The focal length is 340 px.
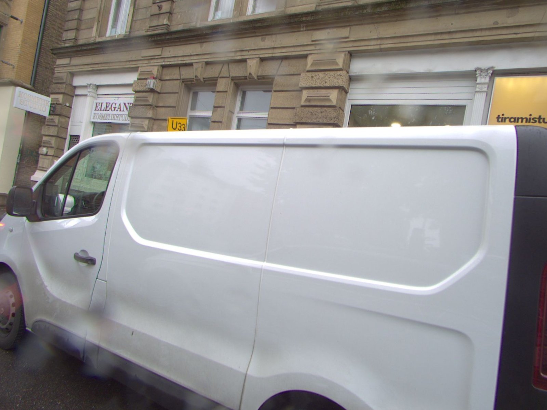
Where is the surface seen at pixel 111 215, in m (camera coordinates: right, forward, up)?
(-1.08, 2.33, -0.07)

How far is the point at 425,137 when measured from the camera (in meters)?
1.41

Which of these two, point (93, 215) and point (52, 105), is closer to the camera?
point (93, 215)

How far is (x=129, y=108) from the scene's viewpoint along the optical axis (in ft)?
32.2

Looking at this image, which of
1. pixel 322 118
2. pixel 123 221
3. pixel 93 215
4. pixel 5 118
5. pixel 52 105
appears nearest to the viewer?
pixel 322 118

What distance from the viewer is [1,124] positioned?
13.8 m

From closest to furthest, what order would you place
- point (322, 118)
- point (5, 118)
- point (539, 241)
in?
1. point (539, 241)
2. point (322, 118)
3. point (5, 118)

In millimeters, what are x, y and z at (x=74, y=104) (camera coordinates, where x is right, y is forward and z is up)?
(-6648, 11763, 3246)

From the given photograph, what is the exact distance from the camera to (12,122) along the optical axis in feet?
45.1

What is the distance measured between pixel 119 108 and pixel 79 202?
28.7 feet

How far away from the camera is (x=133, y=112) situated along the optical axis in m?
9.50

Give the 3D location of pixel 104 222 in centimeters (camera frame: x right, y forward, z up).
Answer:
(-113, 233, -12)

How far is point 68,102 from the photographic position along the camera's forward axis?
11626 millimetres

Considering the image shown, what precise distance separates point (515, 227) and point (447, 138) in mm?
367

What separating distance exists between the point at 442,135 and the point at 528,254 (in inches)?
18.5

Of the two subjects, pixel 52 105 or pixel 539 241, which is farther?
pixel 52 105

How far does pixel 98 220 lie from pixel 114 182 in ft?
0.92

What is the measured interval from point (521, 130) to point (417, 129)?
0.36 meters

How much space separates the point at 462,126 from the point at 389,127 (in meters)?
0.28

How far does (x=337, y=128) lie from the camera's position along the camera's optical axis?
1.43 metres

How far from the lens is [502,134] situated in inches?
43.5

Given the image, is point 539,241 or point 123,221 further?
point 123,221

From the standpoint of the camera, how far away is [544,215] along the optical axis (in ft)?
3.66
